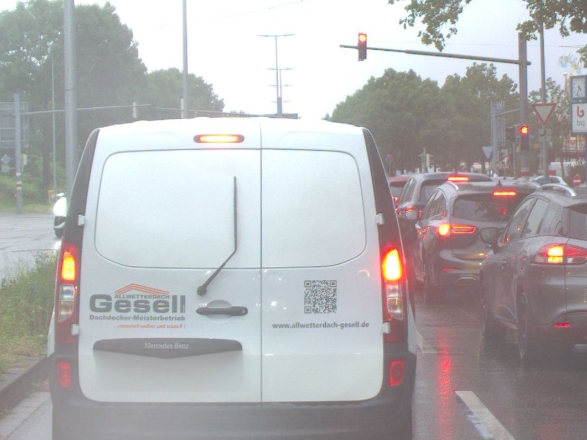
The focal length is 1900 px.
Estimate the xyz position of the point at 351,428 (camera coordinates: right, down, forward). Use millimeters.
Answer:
(265, 943, 8647)

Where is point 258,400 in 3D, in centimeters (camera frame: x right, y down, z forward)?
(-16, 82, 869)

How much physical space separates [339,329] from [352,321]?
68 mm

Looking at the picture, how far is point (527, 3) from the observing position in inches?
1847

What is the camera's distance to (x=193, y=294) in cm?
871

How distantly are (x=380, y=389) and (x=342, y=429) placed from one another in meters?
0.26

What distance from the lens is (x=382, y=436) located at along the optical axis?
8.65 meters

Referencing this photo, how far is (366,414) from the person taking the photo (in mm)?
8663

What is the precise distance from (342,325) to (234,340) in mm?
500

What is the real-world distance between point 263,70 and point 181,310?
3.81 feet

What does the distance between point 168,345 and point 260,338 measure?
428mm

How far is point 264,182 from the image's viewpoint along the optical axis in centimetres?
873

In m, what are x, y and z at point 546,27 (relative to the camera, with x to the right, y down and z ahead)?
(7.60, -5.72, 56.75)

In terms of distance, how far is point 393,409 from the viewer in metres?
8.75

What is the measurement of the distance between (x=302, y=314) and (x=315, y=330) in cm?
10

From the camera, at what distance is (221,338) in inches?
343

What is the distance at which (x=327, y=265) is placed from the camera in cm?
872

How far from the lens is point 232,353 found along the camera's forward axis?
863 cm
